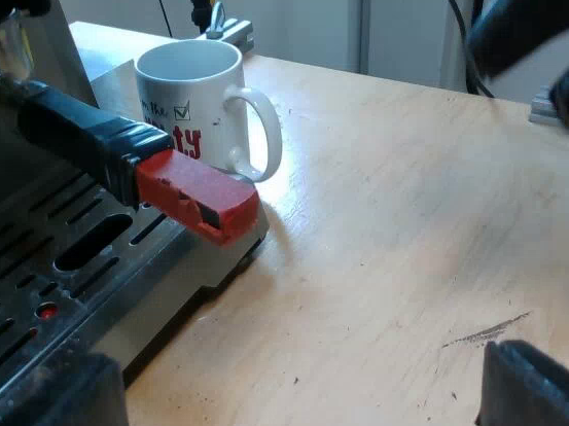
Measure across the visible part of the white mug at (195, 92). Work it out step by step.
True size ≈ 12.2 cm
Edge pixels: (166, 43), (247, 176)
Size in the image = √((247 − 166)² + (176 − 43)²) = 156 px
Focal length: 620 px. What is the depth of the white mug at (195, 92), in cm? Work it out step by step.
Depth = focal length × true size / size in the image = 620 × 12.2 / 156 = 48.5 cm
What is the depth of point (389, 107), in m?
0.602
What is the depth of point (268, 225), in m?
0.433
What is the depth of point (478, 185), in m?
0.491
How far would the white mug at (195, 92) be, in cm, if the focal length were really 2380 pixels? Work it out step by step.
Depth = focal length × true size / size in the image = 2380 × 12.2 / 156 = 186.1 cm
